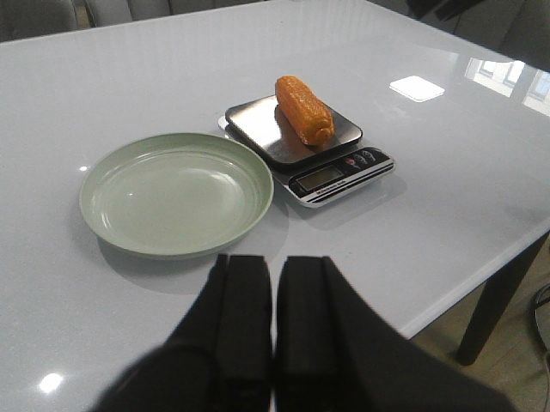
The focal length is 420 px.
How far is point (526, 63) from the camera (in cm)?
102.6
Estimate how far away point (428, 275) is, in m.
0.410
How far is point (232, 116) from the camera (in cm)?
53.5
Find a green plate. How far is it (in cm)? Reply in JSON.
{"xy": [180, 195], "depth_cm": 46.3}
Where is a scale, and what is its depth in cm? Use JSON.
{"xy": [323, 173], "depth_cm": 48.0}
